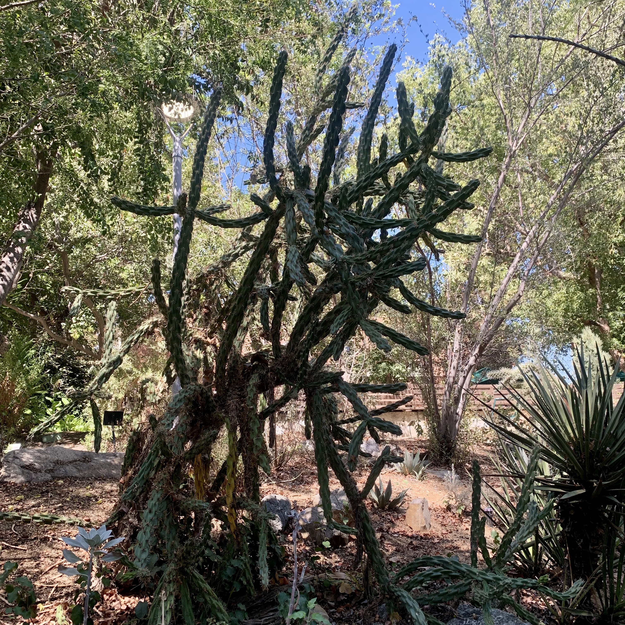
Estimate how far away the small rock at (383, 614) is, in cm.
240.6
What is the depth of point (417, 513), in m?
4.727
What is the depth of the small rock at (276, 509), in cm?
398.6
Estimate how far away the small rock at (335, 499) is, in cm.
473.4
